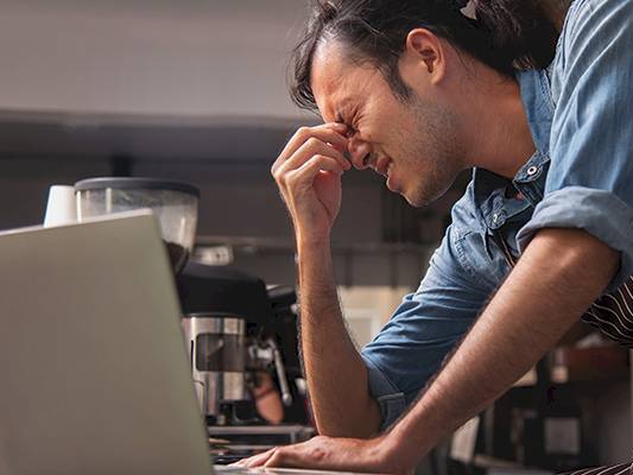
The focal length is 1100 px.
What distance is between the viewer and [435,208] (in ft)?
28.0

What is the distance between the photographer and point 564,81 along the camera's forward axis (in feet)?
3.59

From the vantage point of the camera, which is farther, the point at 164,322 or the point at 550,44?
the point at 550,44

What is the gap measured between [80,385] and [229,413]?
1777mm

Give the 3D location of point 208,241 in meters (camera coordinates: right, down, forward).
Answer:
(-0.82, 0.03, 8.34)

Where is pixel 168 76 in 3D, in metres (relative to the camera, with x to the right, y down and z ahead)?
(-0.76, -0.83, 5.63)

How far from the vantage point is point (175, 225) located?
2.12 metres

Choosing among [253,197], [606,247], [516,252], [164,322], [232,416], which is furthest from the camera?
[253,197]

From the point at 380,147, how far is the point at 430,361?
0.32 metres

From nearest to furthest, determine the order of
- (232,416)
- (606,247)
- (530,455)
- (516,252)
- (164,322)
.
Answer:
(164,322), (606,247), (516,252), (232,416), (530,455)

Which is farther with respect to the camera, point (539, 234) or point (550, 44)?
point (550, 44)

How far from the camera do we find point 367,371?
1.53 m

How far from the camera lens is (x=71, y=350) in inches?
31.9

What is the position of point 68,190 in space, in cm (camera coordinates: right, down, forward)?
(-41, -8, 181)

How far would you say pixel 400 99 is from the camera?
1.43m

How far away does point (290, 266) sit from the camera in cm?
884

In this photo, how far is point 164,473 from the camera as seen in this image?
80 centimetres

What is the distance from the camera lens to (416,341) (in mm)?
1558

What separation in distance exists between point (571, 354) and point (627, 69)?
487 centimetres

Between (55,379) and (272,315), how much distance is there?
194cm

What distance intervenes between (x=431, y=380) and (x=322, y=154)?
506 mm

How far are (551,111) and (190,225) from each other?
100 cm
